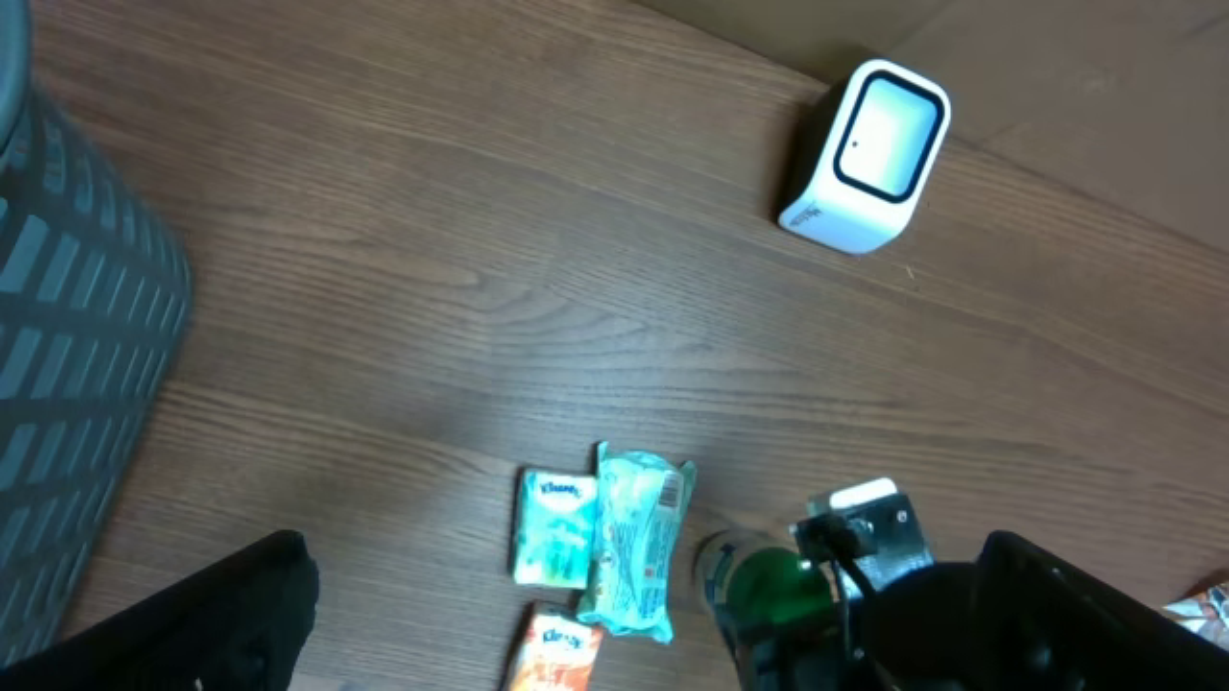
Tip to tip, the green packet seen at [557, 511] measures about 7.6 cm.
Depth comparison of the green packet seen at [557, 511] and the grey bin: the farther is the green packet.
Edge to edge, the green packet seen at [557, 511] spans 5.1 cm.
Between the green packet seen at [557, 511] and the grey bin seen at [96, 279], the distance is 27.7 cm.
